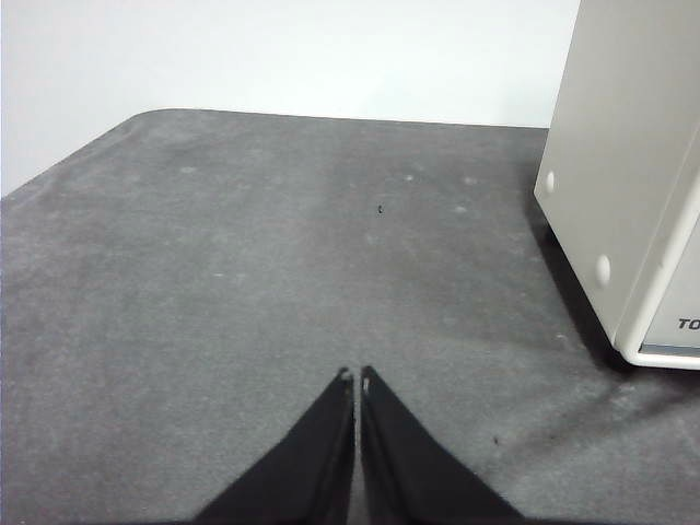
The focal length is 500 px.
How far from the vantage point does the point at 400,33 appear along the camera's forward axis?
63.3 cm

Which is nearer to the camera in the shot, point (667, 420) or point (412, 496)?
point (412, 496)

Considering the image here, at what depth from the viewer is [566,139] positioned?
365mm

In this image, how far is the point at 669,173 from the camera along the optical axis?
22.5 centimetres

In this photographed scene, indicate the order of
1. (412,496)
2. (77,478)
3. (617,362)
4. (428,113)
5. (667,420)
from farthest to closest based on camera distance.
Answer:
(428,113), (617,362), (667,420), (77,478), (412,496)

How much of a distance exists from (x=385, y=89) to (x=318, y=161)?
182 millimetres

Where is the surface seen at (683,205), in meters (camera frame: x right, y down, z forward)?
(0.142, -0.025, 0.218)

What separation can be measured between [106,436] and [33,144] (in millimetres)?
663

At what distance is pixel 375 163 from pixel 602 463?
39.8 centimetres

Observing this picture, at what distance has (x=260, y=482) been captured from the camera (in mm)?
73

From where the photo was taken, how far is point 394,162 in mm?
568

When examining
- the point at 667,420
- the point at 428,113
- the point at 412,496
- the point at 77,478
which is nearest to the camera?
the point at 412,496

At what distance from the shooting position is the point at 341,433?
0.088 m

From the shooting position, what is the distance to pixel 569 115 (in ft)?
1.188

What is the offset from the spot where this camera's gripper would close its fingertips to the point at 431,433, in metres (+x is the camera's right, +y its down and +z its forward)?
(0.036, 0.056, 0.126)

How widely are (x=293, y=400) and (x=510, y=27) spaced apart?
0.559 metres

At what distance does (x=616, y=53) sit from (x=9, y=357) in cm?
39.1

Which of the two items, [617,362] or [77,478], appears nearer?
[77,478]

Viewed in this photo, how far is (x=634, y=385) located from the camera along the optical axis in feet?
0.922

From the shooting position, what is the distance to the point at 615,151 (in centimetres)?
28.3

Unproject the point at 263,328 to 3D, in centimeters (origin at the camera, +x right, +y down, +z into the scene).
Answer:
(-6.0, 4.2, 31.4)

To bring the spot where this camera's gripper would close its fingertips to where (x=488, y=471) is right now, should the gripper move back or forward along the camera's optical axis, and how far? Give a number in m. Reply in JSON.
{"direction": "forward", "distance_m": 0.109}

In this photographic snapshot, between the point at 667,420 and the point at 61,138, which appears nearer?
the point at 667,420

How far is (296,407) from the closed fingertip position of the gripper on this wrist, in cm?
14.9

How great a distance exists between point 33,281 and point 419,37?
0.514 meters

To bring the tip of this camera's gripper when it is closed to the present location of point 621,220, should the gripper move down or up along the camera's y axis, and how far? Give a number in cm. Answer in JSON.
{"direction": "up", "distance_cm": 5.3}

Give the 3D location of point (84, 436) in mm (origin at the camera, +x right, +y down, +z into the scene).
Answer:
(-133, 84, 242)
